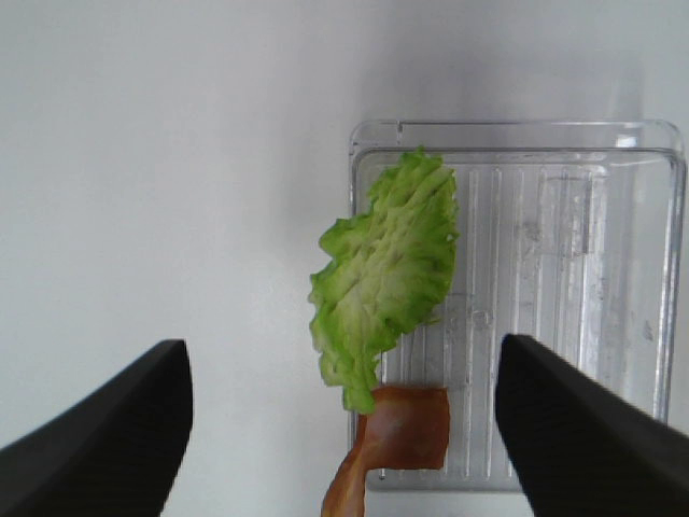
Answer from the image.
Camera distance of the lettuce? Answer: Approximately 24.4 cm
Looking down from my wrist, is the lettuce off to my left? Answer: Nope
